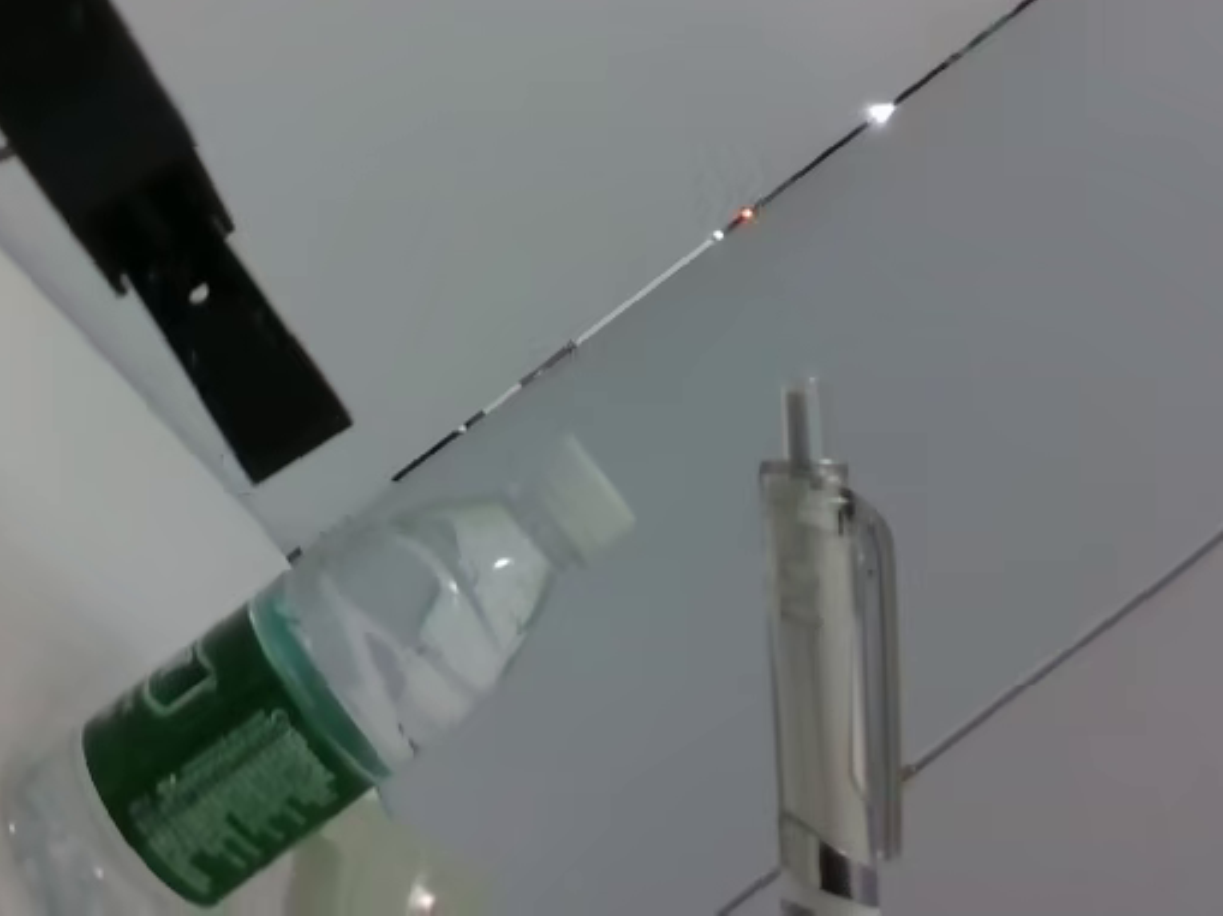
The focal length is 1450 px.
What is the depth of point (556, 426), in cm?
87.7
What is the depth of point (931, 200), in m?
0.832
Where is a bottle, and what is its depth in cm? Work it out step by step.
Location: (371, 645)
Edge pixels: (250, 599), (384, 777)
Apparent span = sqrt((384 - 250)^2 + (777 - 599)^2) = 223 px
Real span ≈ 5.7 cm
Distance from the camera = focal length * real span / apparent span = 1450 * 5.7 / 223 = 37.1 cm
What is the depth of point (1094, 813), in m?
0.528
